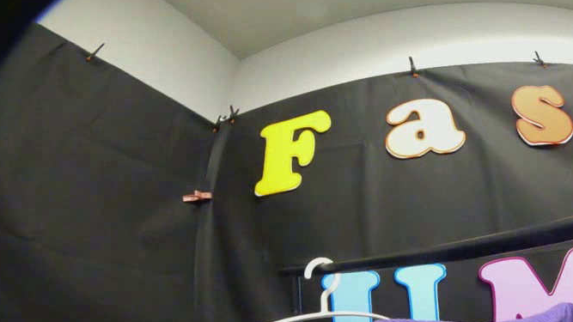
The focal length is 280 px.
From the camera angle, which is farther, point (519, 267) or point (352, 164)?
point (352, 164)

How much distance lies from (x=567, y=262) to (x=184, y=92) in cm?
191.7

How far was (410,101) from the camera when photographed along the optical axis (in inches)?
32.23

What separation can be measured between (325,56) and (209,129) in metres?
0.90

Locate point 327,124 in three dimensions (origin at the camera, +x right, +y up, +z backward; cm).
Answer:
(13.5, 14.2, -93.6)

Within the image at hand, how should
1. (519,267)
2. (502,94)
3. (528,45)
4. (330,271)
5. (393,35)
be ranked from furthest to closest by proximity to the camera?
(393,35) → (528,45) → (502,94) → (519,267) → (330,271)

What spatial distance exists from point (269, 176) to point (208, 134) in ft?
1.67

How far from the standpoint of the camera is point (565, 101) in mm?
511

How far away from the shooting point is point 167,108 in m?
1.15

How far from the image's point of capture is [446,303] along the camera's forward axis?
18.19 inches

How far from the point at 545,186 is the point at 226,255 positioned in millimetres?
1030

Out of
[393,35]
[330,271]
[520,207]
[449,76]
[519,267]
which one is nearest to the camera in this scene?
[330,271]

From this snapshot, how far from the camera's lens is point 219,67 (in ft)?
6.28

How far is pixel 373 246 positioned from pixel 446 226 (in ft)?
0.65

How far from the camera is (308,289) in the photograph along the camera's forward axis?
2.219ft

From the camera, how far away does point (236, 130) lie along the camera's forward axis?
1.22m

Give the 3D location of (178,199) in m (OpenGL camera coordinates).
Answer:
(-0.435, -0.147, -1.030)

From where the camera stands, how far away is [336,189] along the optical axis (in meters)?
0.79

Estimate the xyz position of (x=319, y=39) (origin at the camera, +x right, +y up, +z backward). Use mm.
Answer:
(164, 1024, -1844)

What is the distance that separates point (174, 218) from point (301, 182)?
0.52m

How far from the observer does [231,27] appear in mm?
1855

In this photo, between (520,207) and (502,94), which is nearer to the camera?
(520,207)

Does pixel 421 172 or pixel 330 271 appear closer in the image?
pixel 330 271
